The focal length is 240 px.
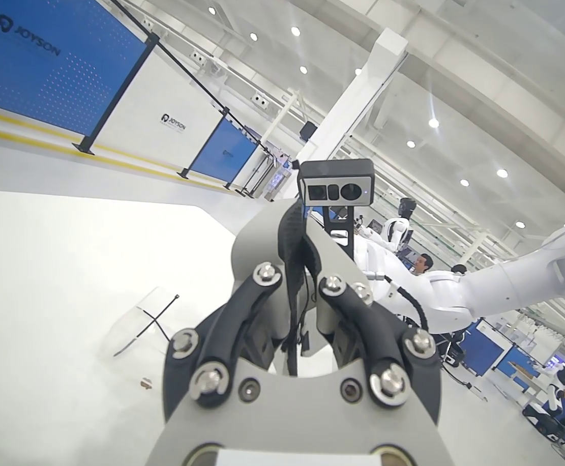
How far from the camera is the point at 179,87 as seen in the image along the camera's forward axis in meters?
2.46

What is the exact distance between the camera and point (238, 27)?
15.196 ft

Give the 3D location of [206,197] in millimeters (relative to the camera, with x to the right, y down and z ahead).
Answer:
(-1056, -498, 3448)

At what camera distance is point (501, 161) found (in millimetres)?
3632

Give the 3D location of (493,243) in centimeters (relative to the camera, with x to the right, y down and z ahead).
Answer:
(451.6, 25.3, 480.5)

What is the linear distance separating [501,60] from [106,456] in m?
4.45

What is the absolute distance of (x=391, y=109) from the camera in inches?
163.16

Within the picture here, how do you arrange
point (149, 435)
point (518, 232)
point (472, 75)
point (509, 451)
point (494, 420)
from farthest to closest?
point (518, 232)
point (472, 75)
point (494, 420)
point (509, 451)
point (149, 435)

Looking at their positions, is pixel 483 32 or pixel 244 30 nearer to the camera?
pixel 483 32

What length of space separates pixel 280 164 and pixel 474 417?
4780 mm

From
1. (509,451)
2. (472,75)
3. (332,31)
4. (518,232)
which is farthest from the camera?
(518,232)

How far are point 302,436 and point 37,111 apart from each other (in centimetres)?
253.0

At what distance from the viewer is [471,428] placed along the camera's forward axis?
2.12 metres

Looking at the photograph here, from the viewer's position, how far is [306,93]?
16.788 feet

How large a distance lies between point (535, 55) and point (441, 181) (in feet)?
9.17

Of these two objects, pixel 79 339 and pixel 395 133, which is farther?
pixel 395 133

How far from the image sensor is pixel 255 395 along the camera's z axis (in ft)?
0.20

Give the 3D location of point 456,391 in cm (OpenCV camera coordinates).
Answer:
(208.9, 193.1, 276.1)

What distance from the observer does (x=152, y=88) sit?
7.352 ft

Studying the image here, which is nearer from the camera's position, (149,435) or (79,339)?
(149,435)

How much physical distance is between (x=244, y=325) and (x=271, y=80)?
5.96m

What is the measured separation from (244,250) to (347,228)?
17.5 centimetres

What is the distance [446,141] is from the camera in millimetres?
4001
